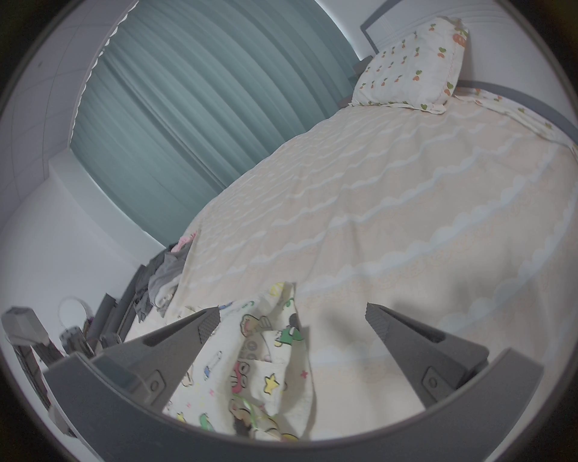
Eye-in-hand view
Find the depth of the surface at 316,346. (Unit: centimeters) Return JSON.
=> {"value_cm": 12.6}
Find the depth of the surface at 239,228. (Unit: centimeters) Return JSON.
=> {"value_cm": 43.0}
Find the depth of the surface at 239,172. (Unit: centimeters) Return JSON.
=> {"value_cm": 143.8}
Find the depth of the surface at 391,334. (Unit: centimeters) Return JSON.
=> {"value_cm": 6.2}
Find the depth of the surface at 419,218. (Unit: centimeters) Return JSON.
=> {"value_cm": 14.0}
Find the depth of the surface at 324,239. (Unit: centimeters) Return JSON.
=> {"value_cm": 20.9}
